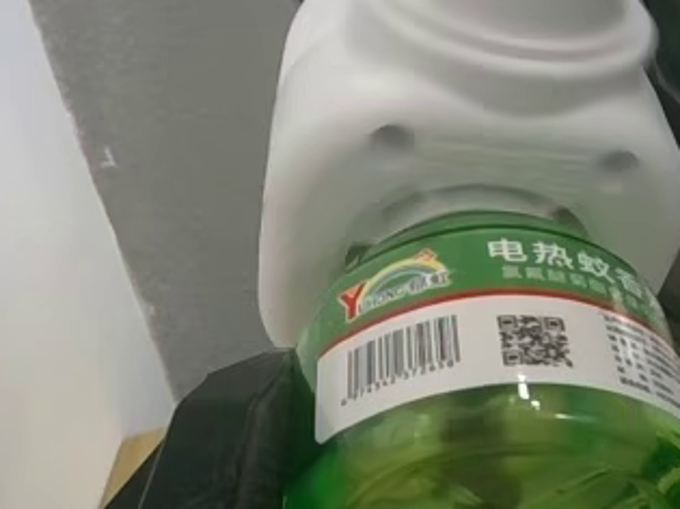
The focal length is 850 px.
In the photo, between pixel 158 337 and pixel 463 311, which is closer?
pixel 463 311

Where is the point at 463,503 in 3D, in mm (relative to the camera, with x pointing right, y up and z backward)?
(11, -22, -73)

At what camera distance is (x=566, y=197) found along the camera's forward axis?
9.5 cm

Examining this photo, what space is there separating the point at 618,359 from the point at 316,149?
0.126ft

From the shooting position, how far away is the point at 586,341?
0.072 m

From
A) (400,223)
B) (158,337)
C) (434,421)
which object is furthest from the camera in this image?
(158,337)

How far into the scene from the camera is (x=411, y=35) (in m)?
0.088

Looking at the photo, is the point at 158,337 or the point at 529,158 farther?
the point at 158,337

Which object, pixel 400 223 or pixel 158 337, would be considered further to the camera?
pixel 158 337

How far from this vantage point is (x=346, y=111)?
0.089m

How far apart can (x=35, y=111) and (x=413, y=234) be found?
534mm

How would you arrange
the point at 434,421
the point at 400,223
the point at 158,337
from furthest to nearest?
1. the point at 158,337
2. the point at 400,223
3. the point at 434,421

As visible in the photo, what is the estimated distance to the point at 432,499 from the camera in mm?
72

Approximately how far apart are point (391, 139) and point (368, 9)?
0.014m

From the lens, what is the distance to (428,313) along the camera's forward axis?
0.075 metres

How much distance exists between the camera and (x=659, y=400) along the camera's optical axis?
0.070 meters

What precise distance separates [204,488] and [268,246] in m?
0.040

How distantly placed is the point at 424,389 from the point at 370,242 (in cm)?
3.1

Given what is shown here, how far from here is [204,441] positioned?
0.072 meters

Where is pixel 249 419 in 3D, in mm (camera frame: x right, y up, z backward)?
(-8, -14, -75)

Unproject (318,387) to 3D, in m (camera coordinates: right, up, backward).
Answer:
(-0.002, -0.012, -0.079)

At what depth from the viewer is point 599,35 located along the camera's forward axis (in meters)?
0.088
